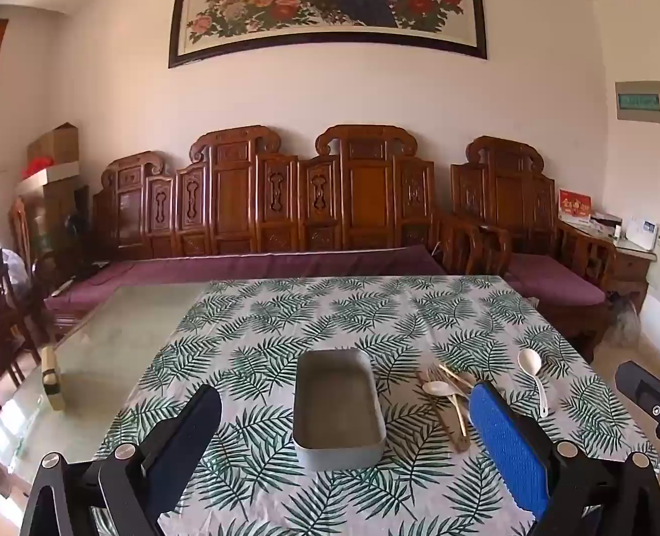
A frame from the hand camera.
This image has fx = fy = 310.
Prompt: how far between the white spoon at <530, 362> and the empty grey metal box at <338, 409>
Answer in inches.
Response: Straight line: 15.8 inches.

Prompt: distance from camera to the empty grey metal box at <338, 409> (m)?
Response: It's roughly 0.455 meters from the lens.

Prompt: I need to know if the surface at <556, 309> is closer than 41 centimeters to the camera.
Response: No.

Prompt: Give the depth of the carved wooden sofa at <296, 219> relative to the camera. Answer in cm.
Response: Roughly 156.7 centimeters.

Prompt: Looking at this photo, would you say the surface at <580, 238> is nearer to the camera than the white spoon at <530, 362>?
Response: No.

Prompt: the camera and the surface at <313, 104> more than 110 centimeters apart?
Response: Yes.

